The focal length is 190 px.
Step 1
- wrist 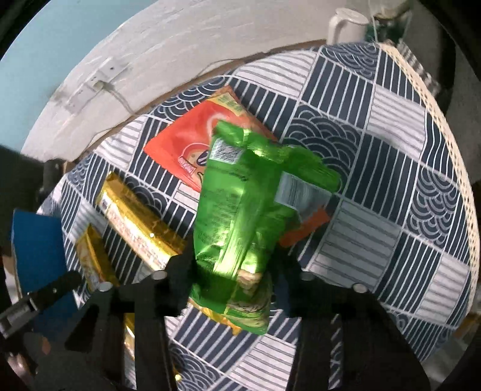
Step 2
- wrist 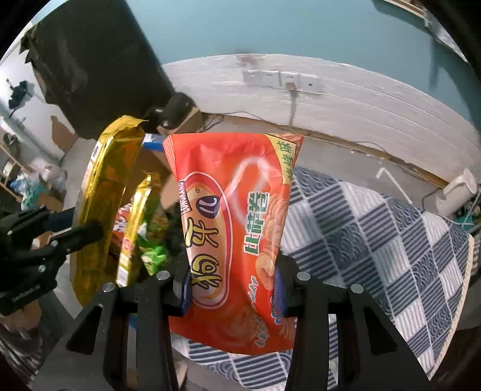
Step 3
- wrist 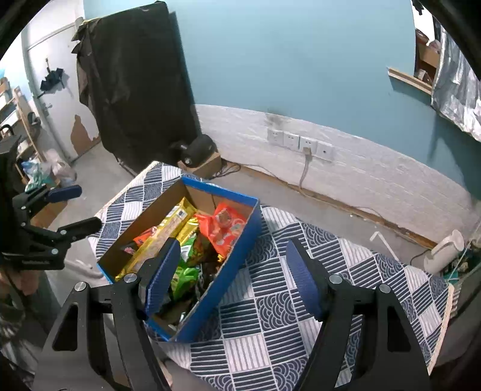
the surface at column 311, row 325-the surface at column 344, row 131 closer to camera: the surface at column 311, row 325
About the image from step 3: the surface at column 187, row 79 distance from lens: 94 centimeters
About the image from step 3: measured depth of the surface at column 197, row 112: 110 centimeters
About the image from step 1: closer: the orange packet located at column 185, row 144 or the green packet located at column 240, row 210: the green packet
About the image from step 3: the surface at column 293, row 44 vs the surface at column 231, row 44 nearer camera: the surface at column 293, row 44
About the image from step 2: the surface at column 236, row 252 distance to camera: 9 centimeters
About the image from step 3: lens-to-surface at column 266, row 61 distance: 63 centimeters
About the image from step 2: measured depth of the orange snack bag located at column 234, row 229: 10 centimeters
